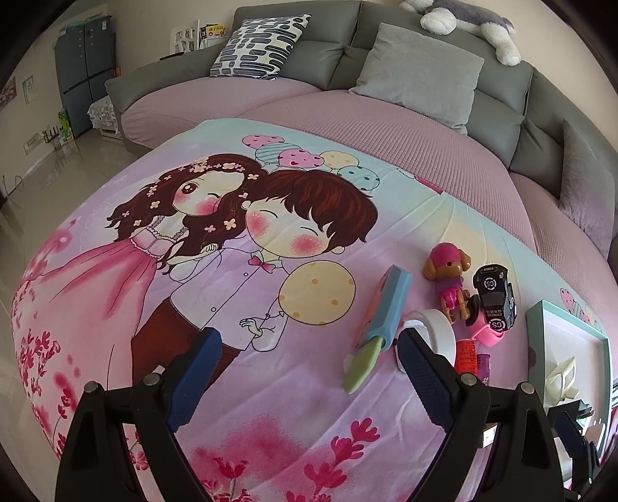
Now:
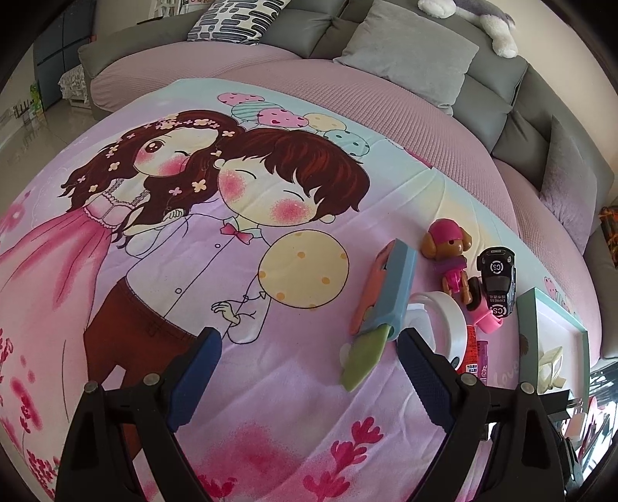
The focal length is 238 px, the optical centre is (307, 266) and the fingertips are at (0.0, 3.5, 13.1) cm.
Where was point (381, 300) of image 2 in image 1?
[375, 317]
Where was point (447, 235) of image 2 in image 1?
[446, 258]
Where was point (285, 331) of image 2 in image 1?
[298, 342]
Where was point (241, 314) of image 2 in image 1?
[263, 328]
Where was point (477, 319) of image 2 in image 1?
[474, 333]
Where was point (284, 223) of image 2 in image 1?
[301, 254]
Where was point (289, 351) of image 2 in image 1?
[301, 358]
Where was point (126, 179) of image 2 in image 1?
[167, 217]
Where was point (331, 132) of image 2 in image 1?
[345, 168]
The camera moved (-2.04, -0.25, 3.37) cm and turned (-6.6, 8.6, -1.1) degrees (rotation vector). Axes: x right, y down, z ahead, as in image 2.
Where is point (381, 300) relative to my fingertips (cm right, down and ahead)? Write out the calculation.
Match in image 1: (375, 317)
Lens distortion: small
Corrected for the turn = (375, 317) rotated by (6.6, -8.6, 1.1) degrees = (336, 289)
Shift in x = 336 - 381 = -45 px
Pixels from centre = 336 - 307 = 29 px
Depth = (focal length · move right - pixels from centre · move ahead) / shift = (238 · (-2.04) - 29 · 3.37) / (-45) = (-485.52 - 97.73) / (-45) = -583.25 / (-45) = 13.0 cm
Right of the camera ≈ 4.2 cm
Down from the camera ≈ 2.0 cm
From the fingertips = (right, down, depth) - fingertips = (4.2, 2.0, 13.0) - (0.0, 3.5, 13.1) = (4.2, -1.5, -0.1) cm
Is that point where the fingertips would close? maybe
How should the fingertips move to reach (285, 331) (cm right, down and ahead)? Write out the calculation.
Match in image 1: (298, 342)
Lens distortion: small
Corrected for the turn = (298, 342) rotated by (6.6, -8.6, 1.1) degrees = (261, 313)
Shift in x = 261 - 285 = -24 px
Pixels from centre = 261 - 307 = -46 px
Depth = (focal length · move right - pixels from centre · move ahead) / shift = (238 · (-2.04) - (-46) · 3.37) / (-24) = (-485.52 - (-155.02)) / (-24) = -330.5 / (-24) = 13.8 cm
Right of the camera ≈ -1.4 cm
Down from the camera ≈ 3.9 cm
From the fingertips = (right, down, depth) - fingertips = (-1.4, 3.9, 13.8) - (0.0, 3.5, 13.1) = (-1.4, 0.4, 0.7) cm
Is that point where the fingertips would close? maybe
